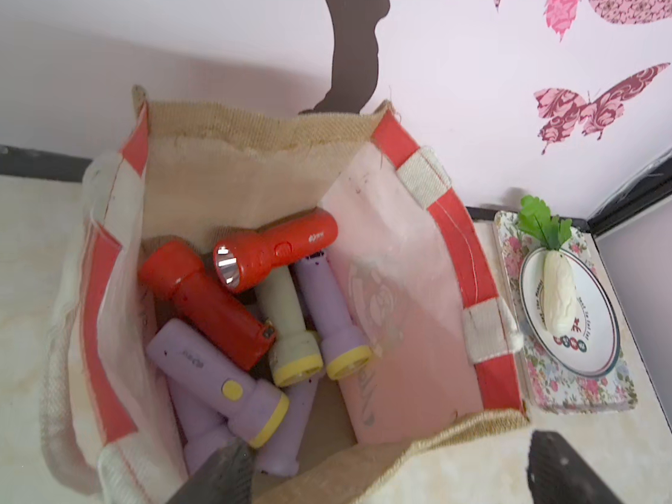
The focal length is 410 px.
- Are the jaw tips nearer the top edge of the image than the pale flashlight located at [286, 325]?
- No.
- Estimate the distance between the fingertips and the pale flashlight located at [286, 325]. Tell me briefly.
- 291 mm from the fingertips.
